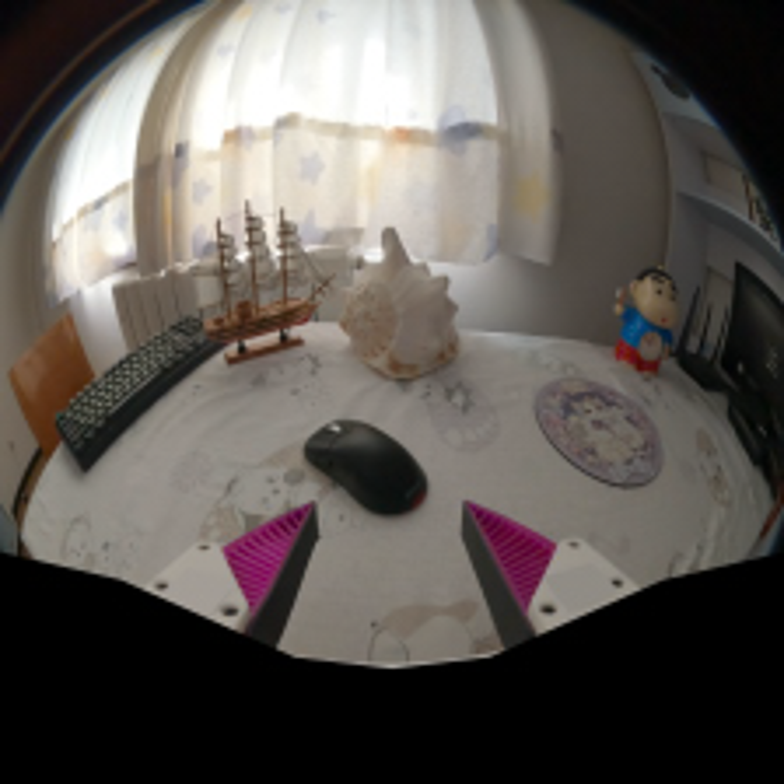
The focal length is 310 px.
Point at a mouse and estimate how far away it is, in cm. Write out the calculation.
Pixel: (369, 463)
Edges: (346, 492), (391, 439)
Span in the image = √((391 - 346)² + (492 - 439)²) = 70 px
Real span ≈ 6.2 cm
Depth = focal length × real span / span in the image = 310 × 6.2 / 70 = 27.5 cm
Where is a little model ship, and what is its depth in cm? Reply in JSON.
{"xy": [243, 320], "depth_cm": 39.9}
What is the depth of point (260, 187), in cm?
55.1
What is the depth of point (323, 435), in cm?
28.6
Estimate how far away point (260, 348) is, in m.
0.45
